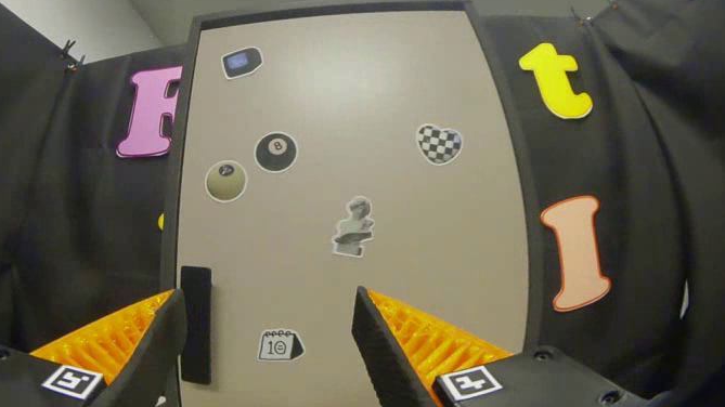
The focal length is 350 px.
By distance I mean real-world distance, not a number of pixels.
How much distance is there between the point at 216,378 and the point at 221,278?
0.122 meters

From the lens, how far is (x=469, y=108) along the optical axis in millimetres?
356

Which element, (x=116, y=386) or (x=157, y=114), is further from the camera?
(x=157, y=114)

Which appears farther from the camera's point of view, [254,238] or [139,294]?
[139,294]

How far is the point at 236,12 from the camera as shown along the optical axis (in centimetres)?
39.1

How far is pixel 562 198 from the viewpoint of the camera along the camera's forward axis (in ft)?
2.231

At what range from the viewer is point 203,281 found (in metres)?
0.308

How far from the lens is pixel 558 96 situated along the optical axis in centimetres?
73.6

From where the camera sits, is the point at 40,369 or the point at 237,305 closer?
the point at 40,369

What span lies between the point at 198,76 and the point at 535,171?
665 mm

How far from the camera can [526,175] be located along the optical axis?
344mm

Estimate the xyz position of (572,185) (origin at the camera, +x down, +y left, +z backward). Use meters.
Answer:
(-0.023, -0.469, -0.685)

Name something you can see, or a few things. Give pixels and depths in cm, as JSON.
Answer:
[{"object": "closed shoe cabinet door", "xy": [352, 226], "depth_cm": 33.2}, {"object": "dark handle", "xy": [195, 324], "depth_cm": 29.9}]

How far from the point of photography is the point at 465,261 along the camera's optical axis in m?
0.327

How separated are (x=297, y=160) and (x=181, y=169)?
126mm

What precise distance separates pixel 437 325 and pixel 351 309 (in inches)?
7.96

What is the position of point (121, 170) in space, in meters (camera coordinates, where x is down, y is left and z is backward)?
(-0.078, 0.587, -0.727)

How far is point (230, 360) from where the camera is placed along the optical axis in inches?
11.77
